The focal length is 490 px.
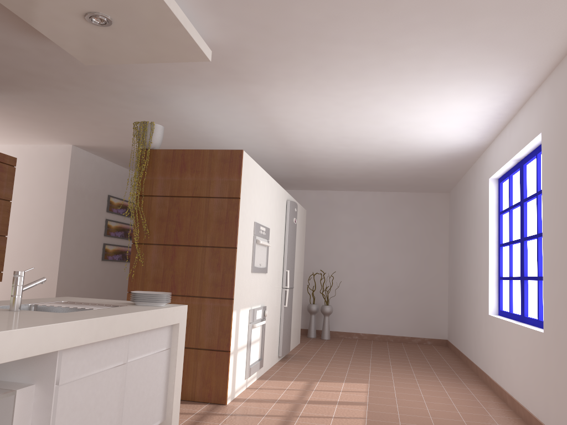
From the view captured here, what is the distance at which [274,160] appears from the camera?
6.49 meters

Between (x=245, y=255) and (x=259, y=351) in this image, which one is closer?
(x=245, y=255)

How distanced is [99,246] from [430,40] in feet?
17.9

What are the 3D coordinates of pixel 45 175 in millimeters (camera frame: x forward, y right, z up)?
(6262, -3040, 470)

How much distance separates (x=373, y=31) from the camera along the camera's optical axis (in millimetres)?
2959

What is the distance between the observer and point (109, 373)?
2207 millimetres

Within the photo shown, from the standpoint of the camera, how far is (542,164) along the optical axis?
354cm

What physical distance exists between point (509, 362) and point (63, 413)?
145 inches

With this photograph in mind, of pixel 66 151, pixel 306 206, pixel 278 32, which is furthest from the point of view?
pixel 306 206

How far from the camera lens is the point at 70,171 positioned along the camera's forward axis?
6.22 metres

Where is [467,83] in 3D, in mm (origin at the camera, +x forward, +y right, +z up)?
(3656, 1367, 963)

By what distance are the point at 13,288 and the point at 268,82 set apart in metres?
2.42

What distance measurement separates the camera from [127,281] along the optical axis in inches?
305

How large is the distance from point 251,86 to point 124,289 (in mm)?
4868

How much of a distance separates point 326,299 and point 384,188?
6.77ft

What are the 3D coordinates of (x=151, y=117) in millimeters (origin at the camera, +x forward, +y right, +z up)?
(4919, -1317, 951)

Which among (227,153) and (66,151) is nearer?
(227,153)

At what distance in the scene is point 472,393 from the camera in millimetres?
4610

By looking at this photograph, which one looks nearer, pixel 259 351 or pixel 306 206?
pixel 259 351

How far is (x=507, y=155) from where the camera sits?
452cm

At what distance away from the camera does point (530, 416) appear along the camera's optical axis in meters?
3.59

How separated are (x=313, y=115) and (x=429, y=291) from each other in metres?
4.63

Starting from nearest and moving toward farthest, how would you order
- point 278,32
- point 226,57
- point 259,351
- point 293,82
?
point 278,32
point 226,57
point 293,82
point 259,351
